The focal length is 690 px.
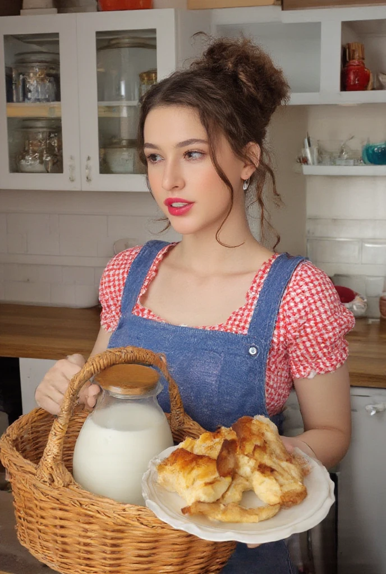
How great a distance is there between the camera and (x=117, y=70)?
8.97ft

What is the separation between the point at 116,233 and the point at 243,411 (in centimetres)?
191

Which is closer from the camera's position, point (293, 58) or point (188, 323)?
point (188, 323)

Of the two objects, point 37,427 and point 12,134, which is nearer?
point 37,427

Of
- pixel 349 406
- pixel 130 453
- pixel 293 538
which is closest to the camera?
pixel 130 453

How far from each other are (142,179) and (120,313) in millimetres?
1287

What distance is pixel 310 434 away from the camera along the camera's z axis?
1236 mm

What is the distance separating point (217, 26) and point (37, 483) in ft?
7.63

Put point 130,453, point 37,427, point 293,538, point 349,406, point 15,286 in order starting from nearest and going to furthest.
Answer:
point 130,453 < point 37,427 < point 349,406 < point 293,538 < point 15,286

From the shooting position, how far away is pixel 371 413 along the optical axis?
2.22 metres

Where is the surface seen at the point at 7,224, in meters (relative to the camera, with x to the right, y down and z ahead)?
(-0.88, -0.30, 3.27)

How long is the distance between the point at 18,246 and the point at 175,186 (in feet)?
6.99

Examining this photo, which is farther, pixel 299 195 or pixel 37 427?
pixel 299 195

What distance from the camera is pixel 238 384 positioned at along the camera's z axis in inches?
52.7

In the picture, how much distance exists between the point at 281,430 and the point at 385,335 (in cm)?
121

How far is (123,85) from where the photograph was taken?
2740 millimetres

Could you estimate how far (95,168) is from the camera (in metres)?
2.78

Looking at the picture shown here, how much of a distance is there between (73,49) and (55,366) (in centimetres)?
195

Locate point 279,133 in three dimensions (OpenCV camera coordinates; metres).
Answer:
(0.35, -0.62, 2.77)

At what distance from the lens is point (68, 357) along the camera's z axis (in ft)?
3.75

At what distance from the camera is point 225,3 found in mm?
2686

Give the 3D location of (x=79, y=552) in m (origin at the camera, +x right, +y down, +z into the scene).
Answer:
(-0.15, 0.34, 0.89)

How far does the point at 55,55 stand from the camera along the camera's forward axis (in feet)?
9.12
